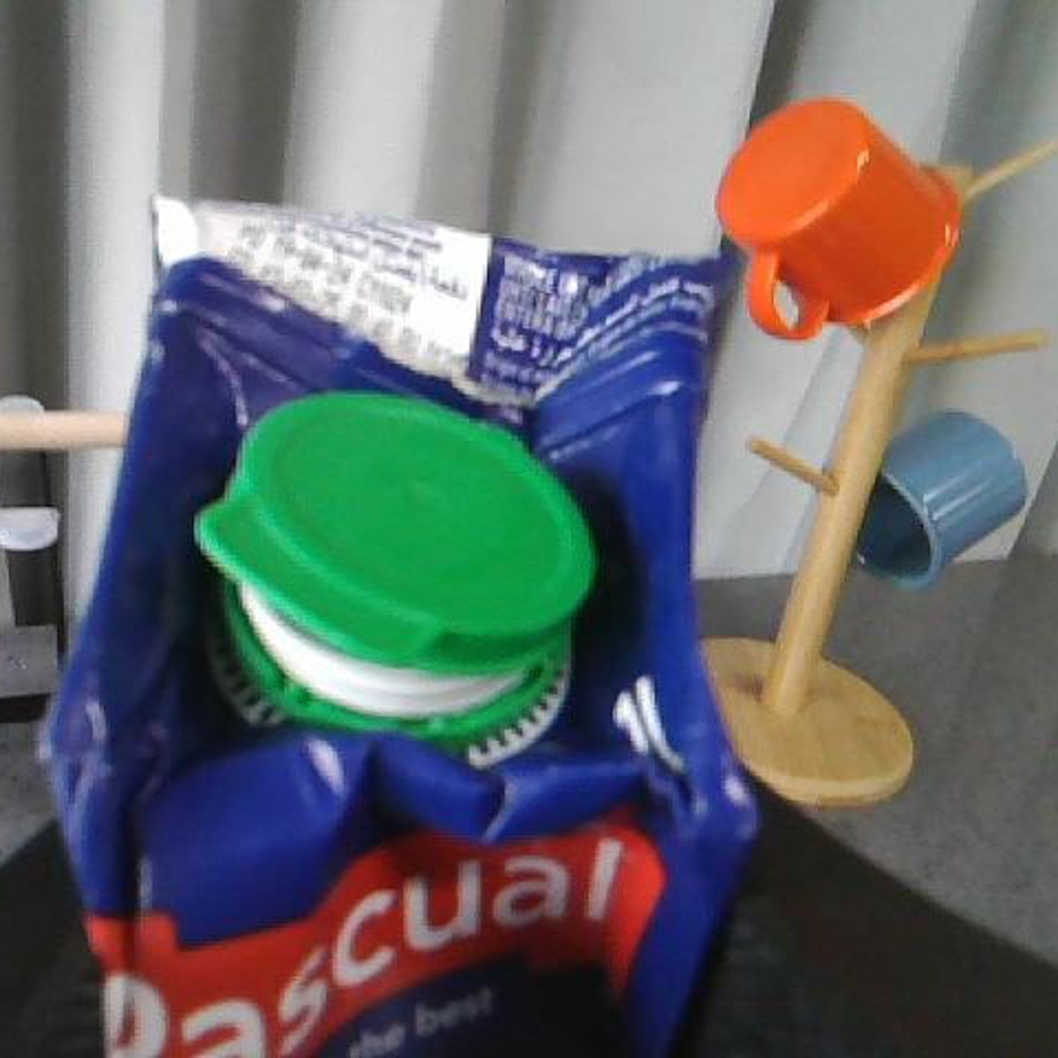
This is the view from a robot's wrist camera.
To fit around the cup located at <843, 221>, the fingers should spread 8.4 cm.
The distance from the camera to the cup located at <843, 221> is 39.4 cm.
